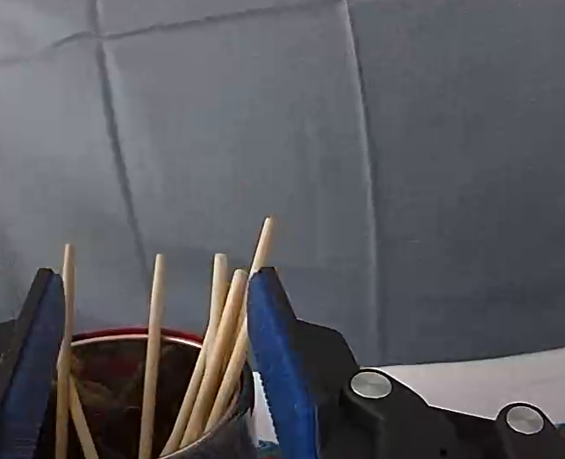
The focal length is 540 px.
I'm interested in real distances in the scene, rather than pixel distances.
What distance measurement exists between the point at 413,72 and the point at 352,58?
0.048 meters

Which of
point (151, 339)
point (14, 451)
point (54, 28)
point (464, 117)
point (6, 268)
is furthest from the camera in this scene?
point (6, 268)

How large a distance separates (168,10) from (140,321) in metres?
0.278

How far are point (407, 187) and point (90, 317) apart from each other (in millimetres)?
313

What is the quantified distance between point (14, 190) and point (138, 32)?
198mm

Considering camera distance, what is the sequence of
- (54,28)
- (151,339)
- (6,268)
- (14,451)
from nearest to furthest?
(14,451)
(151,339)
(54,28)
(6,268)

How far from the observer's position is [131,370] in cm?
22.4

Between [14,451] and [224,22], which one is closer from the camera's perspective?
[14,451]

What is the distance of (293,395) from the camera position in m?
0.090

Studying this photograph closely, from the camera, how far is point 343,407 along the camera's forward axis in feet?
0.281

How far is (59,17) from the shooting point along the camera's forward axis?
0.415m

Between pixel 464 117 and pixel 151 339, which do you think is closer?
pixel 151 339

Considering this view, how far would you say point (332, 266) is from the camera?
1.431 feet

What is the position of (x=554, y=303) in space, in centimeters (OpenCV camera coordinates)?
(23.3, 6.8, 41.6)

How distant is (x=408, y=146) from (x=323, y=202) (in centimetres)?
7.9

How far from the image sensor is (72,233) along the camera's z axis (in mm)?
470

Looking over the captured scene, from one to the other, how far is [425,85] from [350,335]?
0.209 meters

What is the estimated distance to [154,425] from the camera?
0.217 metres

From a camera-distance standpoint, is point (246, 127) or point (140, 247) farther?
point (140, 247)

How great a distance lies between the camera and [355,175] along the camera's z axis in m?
0.412

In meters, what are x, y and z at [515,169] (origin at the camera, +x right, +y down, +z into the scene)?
(0.183, -0.039, 0.391)

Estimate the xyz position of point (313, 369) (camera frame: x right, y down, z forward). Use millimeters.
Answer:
(6, 24, 93)

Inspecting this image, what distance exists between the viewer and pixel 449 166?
0.399 m
